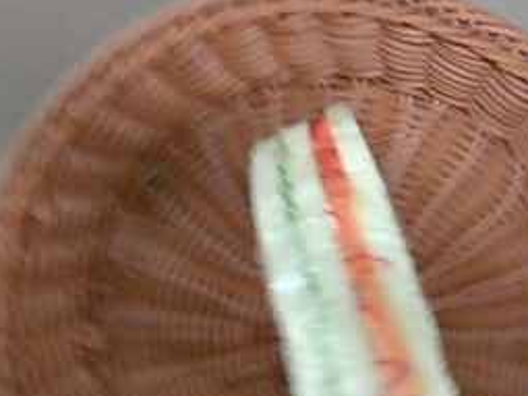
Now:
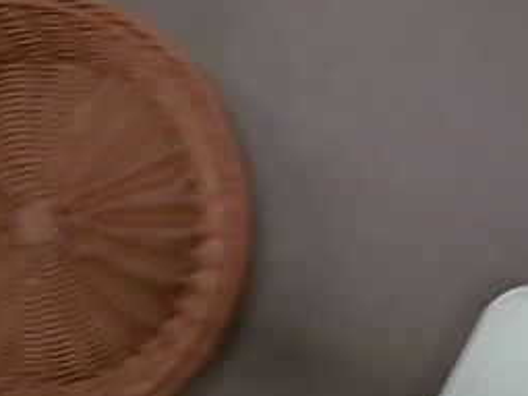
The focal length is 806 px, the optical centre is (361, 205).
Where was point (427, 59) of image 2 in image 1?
out of view
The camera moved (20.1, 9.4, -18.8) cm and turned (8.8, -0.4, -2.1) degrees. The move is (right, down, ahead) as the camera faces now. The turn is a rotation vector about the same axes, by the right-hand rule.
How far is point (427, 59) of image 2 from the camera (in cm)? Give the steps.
In image 1: out of view, so can't triangulate
Depth by eye: about 54.1 cm
